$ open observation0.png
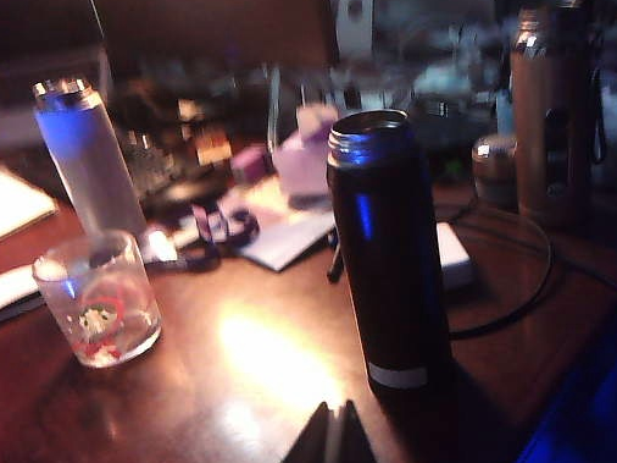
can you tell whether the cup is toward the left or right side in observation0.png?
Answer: left
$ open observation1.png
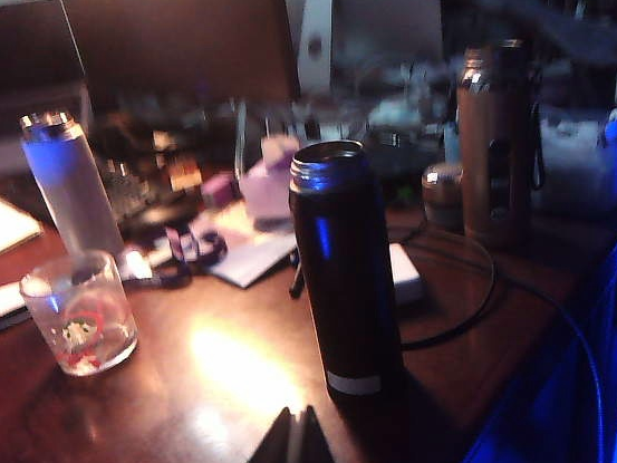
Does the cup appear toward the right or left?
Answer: left
